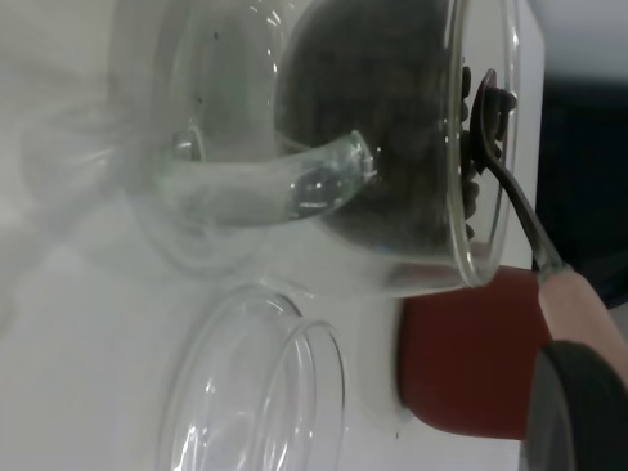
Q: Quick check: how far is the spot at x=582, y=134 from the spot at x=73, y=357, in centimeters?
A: 103.9 cm
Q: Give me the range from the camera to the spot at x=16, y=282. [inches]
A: 6.5 in
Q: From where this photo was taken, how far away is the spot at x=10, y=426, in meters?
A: 0.168 m
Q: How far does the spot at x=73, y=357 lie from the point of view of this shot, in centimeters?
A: 18.4 cm
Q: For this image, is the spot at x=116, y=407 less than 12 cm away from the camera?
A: No
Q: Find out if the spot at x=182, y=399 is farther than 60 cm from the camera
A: No
